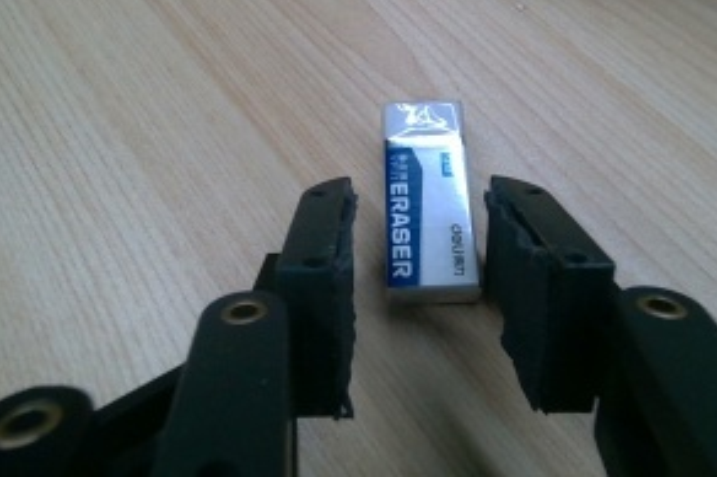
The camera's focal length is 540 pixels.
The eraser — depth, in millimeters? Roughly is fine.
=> 106 millimeters
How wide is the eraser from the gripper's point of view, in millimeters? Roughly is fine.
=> 16 millimeters
